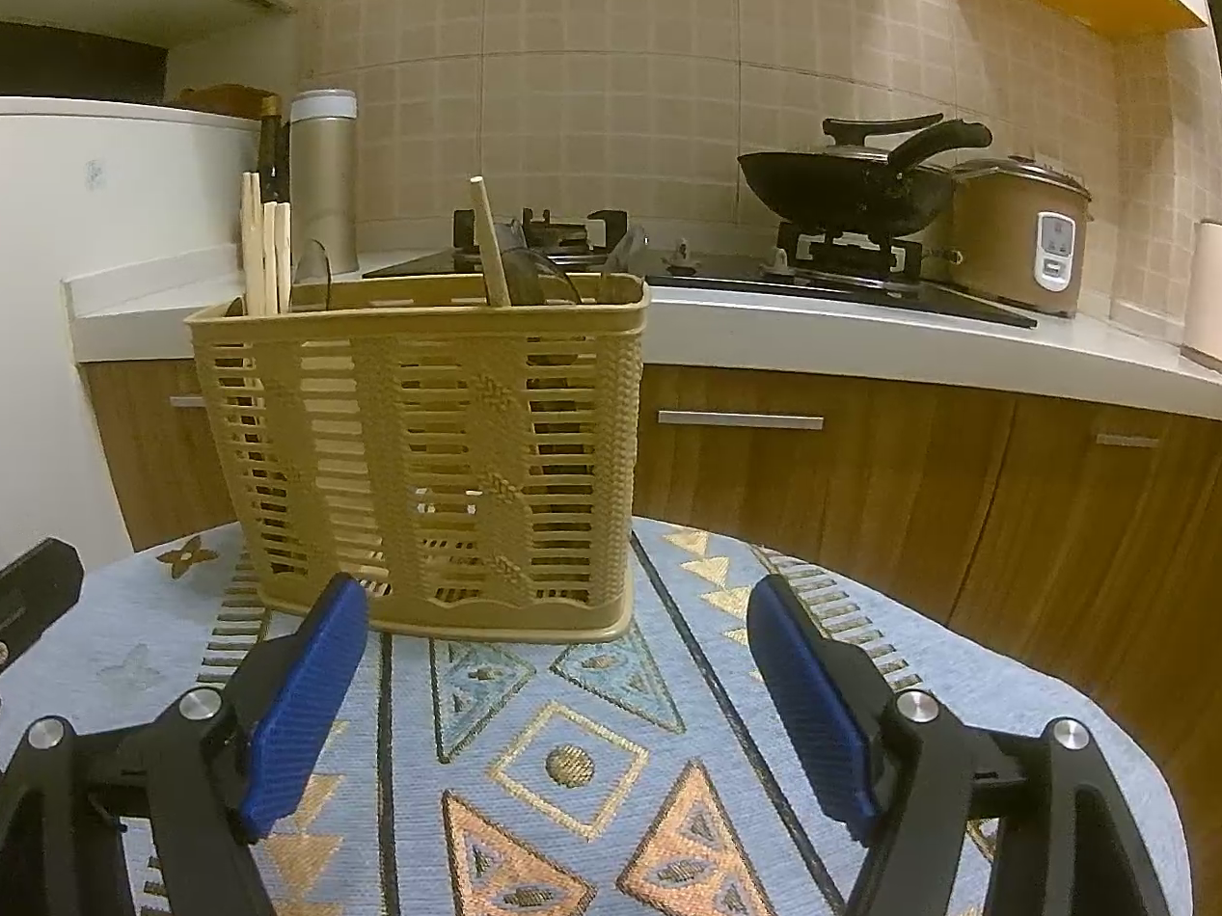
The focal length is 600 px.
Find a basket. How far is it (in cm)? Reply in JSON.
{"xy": [438, 446], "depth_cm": 21.5}
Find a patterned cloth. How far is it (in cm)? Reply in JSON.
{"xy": [534, 851], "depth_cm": 15.6}
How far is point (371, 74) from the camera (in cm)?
89.8
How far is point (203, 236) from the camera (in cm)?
72.7
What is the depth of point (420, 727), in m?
0.204
